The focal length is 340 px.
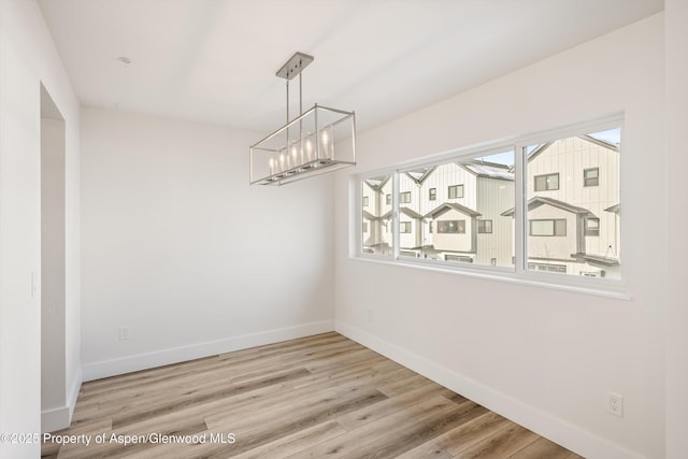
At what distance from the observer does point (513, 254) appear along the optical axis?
2715mm

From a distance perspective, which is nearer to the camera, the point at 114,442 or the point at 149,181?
the point at 114,442

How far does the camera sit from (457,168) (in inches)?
127

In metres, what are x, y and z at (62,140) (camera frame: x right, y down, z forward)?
(-2.05, -0.65, 2.50)

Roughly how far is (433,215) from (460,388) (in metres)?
1.62

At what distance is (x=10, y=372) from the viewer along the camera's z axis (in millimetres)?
1384

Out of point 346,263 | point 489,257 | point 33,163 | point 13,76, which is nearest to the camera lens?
point 13,76

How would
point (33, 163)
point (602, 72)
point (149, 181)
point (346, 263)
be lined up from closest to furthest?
1. point (33, 163)
2. point (602, 72)
3. point (149, 181)
4. point (346, 263)

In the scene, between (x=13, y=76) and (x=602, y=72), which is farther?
(x=602, y=72)

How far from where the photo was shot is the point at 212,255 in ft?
12.7

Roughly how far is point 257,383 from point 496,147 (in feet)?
9.72

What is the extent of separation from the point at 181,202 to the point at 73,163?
39.2 inches

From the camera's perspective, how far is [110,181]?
10.9ft

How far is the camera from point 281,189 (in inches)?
169

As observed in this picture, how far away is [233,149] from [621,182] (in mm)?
3574

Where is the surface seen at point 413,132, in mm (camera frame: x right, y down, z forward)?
(694, -969, 3430)

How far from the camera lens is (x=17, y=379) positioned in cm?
147

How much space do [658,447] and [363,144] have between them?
3505 millimetres

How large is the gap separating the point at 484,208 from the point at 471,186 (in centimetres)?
25

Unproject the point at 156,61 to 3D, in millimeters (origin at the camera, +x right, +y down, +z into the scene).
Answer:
(-1282, -1147, 2342)

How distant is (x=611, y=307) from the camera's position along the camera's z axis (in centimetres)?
204

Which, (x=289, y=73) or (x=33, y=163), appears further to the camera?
(x=289, y=73)

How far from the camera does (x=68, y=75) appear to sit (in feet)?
8.38
